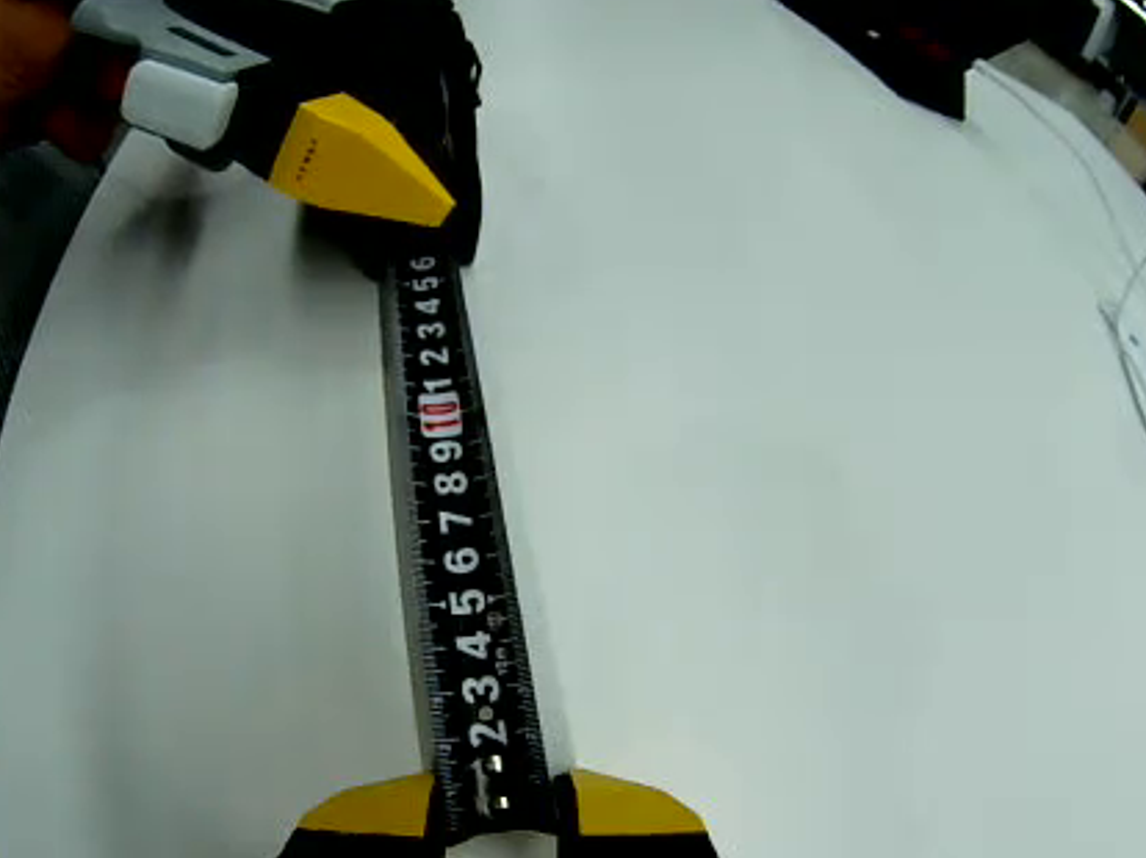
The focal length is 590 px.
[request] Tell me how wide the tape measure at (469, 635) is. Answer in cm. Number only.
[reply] 2.4
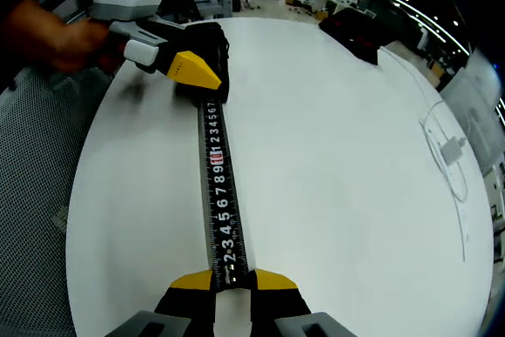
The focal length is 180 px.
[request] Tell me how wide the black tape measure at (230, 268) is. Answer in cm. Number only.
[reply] 2.1
